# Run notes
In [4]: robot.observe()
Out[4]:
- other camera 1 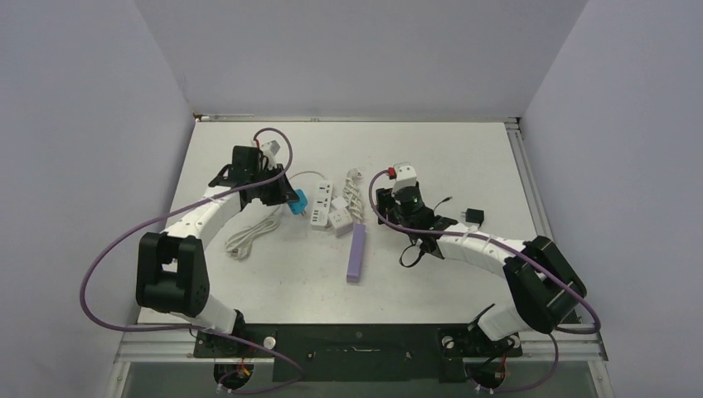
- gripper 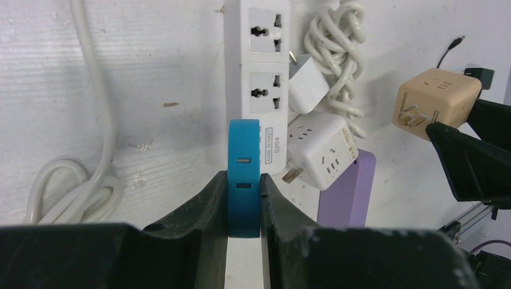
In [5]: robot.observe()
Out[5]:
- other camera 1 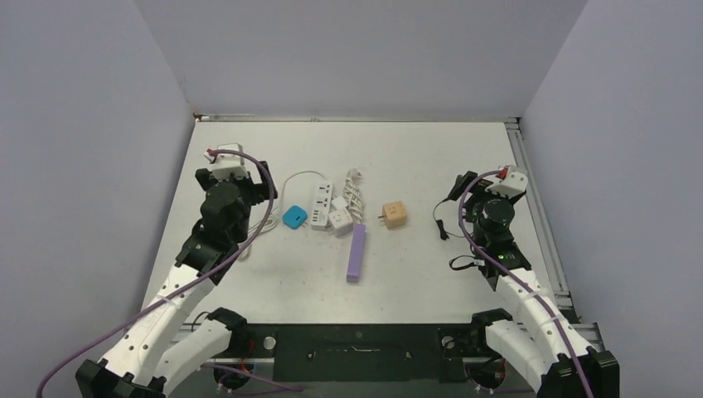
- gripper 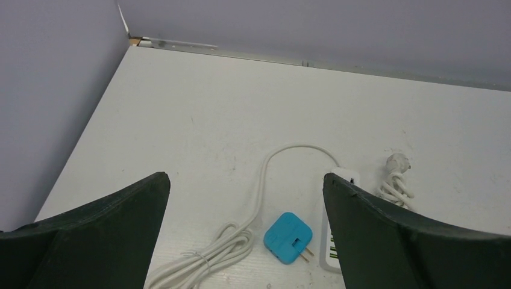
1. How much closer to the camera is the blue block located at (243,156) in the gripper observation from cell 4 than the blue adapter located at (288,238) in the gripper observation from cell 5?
256 mm
